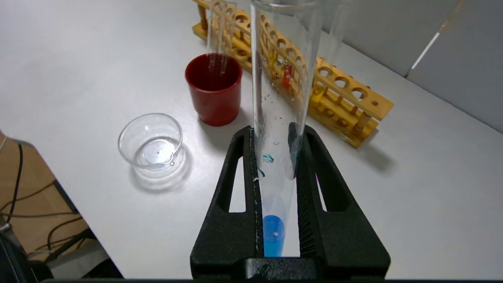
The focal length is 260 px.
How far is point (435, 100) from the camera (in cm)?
47.8
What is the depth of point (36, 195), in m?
1.06
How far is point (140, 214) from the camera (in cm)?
33.9
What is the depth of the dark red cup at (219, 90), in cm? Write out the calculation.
Actual span: about 7.1 cm
Opposite edges: (189, 90), (240, 90)
Apparent span = 240 - 189 = 51 px
Depth = focal length * actual span / apparent span = 260 * 7.1 / 51 = 36.2 cm
